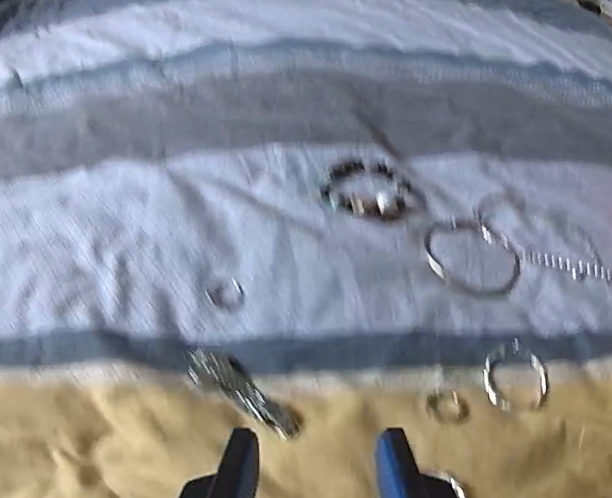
### need distance the spot at pixel (x=238, y=469) to the spot at pixel (x=165, y=41)
Give it in millimeters. Just the number.
623

### Please determine whether the spot at pixel (x=165, y=41) is closer to the camera than the spot at pixel (x=125, y=418).
no

### Determine whether the spot at pixel (x=364, y=317) or the spot at pixel (x=249, y=112) is closer to the camera.
spot at pixel (x=364, y=317)

### the spot at pixel (x=238, y=469) or the spot at pixel (x=471, y=170) nearer to camera
spot at pixel (x=238, y=469)

### What's the range from the camera to the spot at pixel (x=599, y=170)? Give it in millimeters. Just the number.
372

### What's the 3D distance the spot at pixel (x=471, y=170) to the spot at pixel (x=125, y=418)? Give it in millimeters. Just the number.
315

